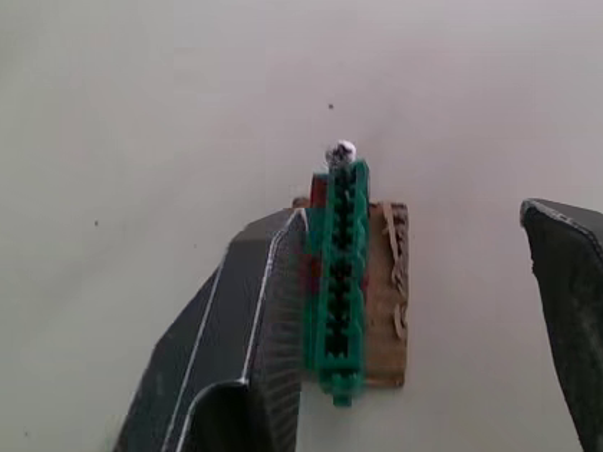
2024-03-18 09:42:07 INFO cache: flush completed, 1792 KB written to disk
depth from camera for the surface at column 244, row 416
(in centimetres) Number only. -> 6.2
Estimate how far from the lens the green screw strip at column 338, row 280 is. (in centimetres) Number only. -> 11.8
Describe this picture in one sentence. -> Two dark gripper fingers are open above a pale surface, where a long green slotted piece lies on top of some brown cardboard-like material.
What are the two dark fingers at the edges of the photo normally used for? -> They are used for gripping and picking up objects.
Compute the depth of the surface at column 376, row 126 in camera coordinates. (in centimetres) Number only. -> 14.4
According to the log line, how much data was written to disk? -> The log says 1792 KB was written to disk.
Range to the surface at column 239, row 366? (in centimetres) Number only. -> 6.2
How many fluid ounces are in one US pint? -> 16 fluid ounces
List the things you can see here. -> Green slotted strip, brown cardboard-like piece, dark gripper fingers, pale surface
